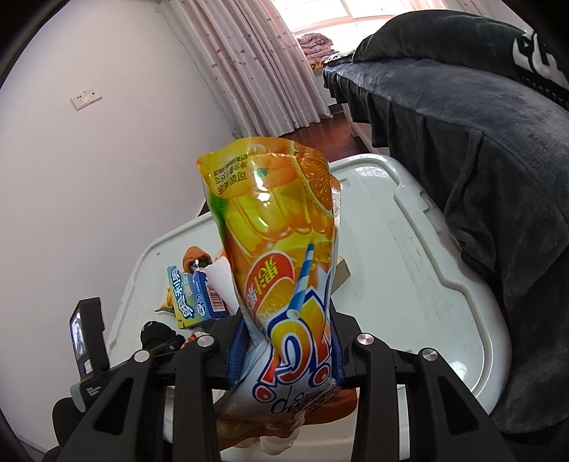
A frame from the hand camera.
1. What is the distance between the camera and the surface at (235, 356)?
Looks like 7 cm.
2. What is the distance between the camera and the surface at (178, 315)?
Looks like 24 cm.
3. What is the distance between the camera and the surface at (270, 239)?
Looks like 8 cm.
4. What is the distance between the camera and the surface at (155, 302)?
Looks like 36 cm.
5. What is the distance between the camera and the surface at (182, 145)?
Looks like 112 cm.
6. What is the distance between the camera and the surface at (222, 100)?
Looks like 158 cm.
